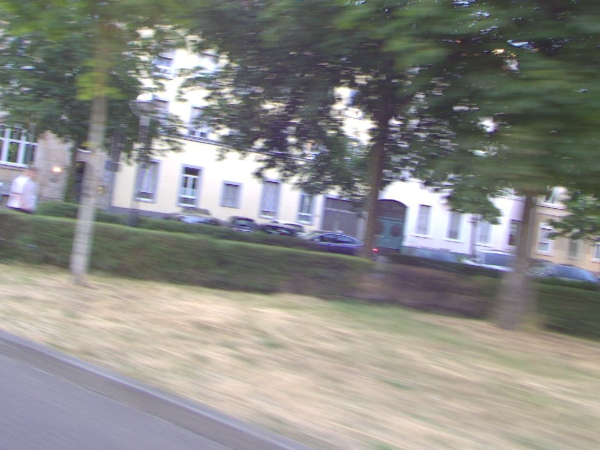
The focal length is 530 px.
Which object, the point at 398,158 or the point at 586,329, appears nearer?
the point at 586,329

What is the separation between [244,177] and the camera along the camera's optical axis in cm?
3239

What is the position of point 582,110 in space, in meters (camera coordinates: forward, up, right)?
(6.33, 1.31, 3.37)

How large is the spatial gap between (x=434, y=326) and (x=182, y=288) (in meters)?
3.76

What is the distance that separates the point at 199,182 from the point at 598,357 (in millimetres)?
26860

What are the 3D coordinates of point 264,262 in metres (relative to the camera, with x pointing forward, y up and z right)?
(8.75, -0.58, -0.58)

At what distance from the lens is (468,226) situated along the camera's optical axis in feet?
123

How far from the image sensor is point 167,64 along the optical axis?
6.95 m

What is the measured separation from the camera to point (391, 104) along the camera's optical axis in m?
13.1

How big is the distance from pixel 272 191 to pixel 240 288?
24561 millimetres

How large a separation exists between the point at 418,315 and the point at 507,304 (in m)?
1.43

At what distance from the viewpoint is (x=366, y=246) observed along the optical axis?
507 inches

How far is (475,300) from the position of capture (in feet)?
30.3

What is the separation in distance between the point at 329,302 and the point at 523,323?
3028 mm

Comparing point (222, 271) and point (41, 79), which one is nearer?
point (222, 271)

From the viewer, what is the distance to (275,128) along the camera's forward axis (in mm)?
15314

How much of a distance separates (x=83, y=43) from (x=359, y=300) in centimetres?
562

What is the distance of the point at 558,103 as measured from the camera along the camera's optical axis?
6129 millimetres

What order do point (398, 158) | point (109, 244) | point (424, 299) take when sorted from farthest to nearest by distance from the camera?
point (398, 158), point (424, 299), point (109, 244)

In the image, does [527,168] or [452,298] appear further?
[452,298]

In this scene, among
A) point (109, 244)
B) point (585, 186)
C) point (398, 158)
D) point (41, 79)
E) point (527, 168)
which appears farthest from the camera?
point (398, 158)

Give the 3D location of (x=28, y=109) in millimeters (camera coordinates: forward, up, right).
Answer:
(12337, 2580, -6251)

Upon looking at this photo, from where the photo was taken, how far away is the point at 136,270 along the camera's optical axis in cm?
841
